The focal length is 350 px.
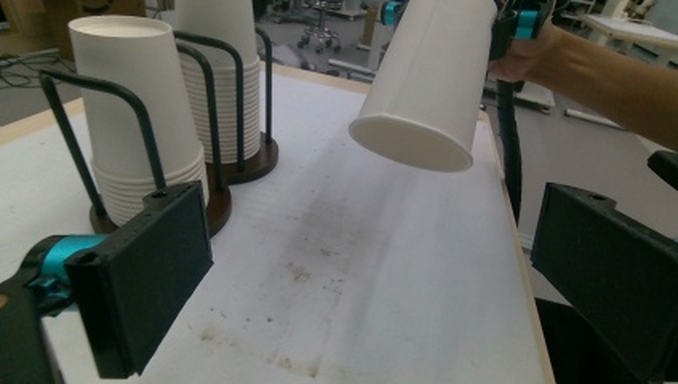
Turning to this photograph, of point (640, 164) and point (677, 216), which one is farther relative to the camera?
point (640, 164)

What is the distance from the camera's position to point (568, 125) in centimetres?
297.4

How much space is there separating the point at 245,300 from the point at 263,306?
0.013 meters

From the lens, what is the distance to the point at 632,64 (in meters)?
0.313

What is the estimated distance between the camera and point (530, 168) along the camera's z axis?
7.157ft

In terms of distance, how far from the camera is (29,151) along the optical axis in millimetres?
336

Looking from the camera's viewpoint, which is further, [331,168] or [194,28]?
[331,168]

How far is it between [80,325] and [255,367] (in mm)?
109

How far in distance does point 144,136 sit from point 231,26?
0.130 meters

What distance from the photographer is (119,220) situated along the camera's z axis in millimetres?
256

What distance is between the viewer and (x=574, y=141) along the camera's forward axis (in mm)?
2675

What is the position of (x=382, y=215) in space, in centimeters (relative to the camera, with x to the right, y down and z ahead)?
(4.2, 2.2, 33.5)

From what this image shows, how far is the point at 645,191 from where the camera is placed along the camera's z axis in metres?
2.162

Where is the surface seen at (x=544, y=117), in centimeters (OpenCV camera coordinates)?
(180.8, -65.7, 304.0)

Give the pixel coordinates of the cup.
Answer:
(427, 79)

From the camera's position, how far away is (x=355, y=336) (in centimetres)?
22.6

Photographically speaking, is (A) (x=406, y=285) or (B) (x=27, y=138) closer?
(A) (x=406, y=285)

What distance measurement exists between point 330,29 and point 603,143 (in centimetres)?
273.0
